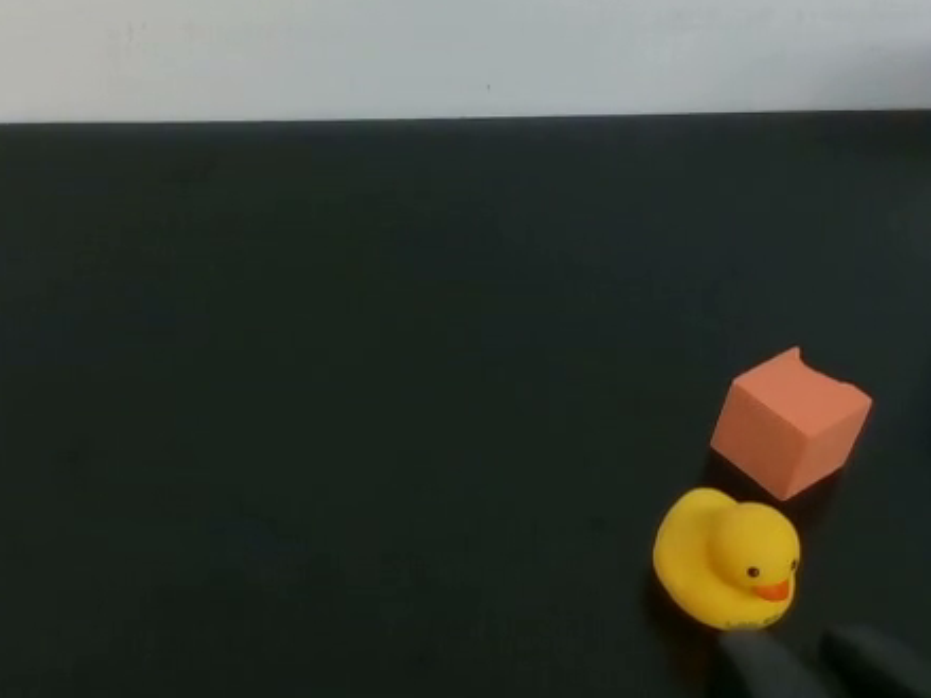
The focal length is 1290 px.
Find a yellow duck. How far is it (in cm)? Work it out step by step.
Pixel: (728, 552)
Opposite edges: (655, 540), (793, 582)
Span in pixels = sqrt((793 - 655)**2 + (582 - 540)**2) = 144 px
Actual span ~ 5.1 cm
Depth = focal length * actual span / span in pixels = 1290 * 5.1 / 144 = 45.7 cm
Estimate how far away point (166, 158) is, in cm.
69.6
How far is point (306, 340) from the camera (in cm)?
58.5
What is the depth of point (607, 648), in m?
0.463
